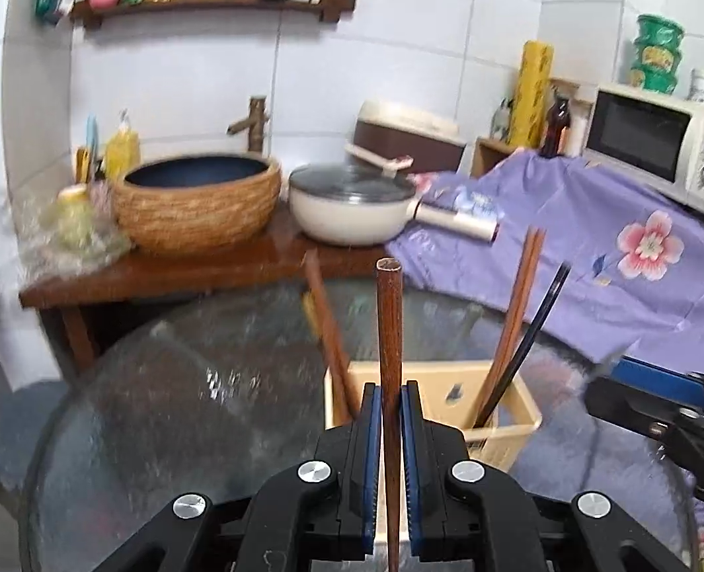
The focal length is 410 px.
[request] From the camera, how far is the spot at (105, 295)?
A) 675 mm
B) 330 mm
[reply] A
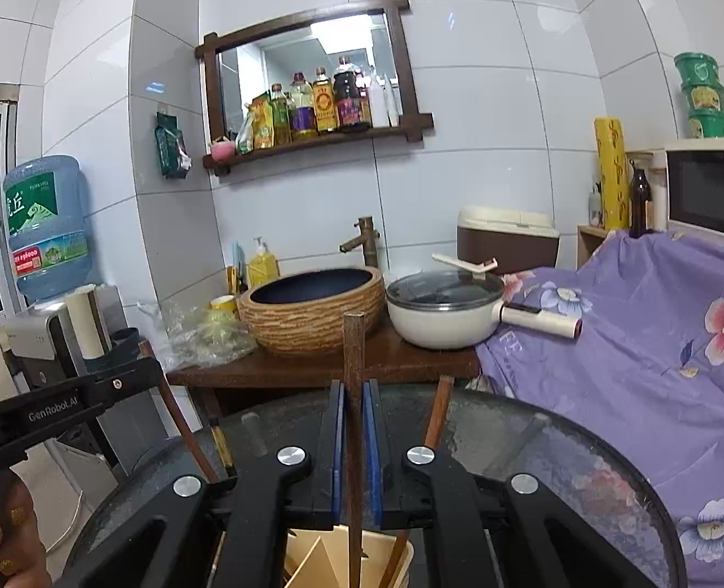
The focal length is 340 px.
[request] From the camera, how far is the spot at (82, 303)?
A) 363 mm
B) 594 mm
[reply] B
